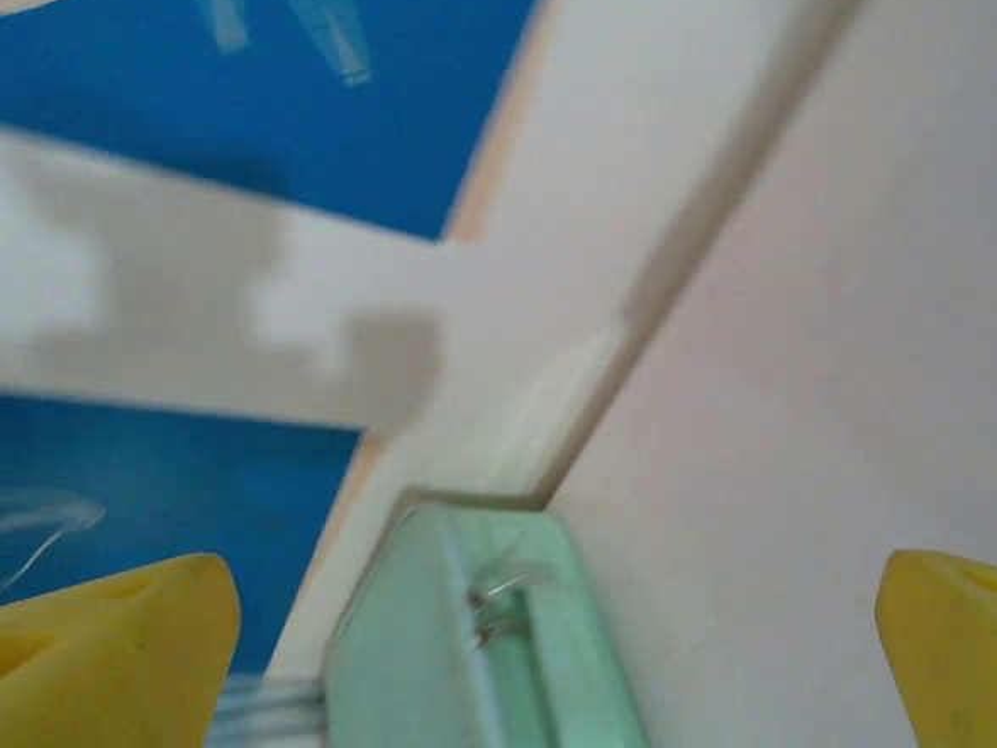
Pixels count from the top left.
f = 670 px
### Looking at the gripper, is the pale green zip case @ (x=472, y=641) off to its left or its right?
(A) left
(B) right
(A) left

### Tool tip moves 7cm along its heading. Still short of the pale green zip case @ (x=472, y=641) afterwards?
(A) Yes
(B) No
(A) Yes

### Which way, up or down in its own camera frame, should the end effector shift to point directly at the pale green zip case @ (x=472, y=641)?
(A) up
(B) down
(B) down

